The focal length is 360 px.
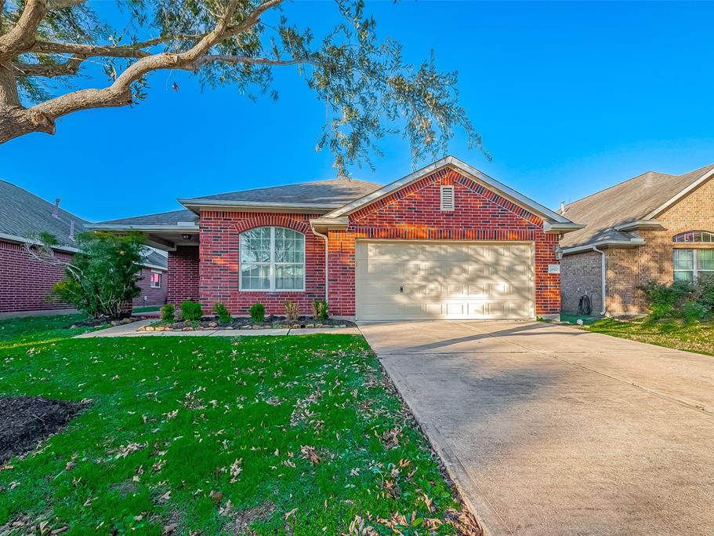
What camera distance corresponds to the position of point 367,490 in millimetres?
2141

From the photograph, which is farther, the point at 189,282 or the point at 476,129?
the point at 189,282

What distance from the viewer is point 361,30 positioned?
598 centimetres

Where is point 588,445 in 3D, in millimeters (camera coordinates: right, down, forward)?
(1687, 1287, 2621)

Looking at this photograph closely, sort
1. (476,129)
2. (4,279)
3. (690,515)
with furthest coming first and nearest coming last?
(4,279) → (476,129) → (690,515)

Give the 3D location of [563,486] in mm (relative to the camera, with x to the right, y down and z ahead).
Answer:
(1215, 1279, 2117)

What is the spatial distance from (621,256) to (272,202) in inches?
468

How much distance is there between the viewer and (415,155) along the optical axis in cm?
728

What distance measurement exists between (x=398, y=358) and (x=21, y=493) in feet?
13.5

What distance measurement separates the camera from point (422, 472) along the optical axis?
232cm

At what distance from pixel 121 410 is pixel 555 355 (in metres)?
5.73

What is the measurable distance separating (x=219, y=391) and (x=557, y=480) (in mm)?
3200

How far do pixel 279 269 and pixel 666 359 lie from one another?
8799 millimetres

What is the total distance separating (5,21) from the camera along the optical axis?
237 inches

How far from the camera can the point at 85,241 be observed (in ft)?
32.4

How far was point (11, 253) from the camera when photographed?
12.3m

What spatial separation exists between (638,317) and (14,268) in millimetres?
20985

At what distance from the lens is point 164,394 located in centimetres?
387

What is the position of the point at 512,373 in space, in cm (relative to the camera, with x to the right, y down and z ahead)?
(195, 132, 451)

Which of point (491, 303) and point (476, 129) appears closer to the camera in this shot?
point (476, 129)

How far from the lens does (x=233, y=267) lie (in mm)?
10341

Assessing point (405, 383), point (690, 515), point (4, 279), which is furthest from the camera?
point (4, 279)
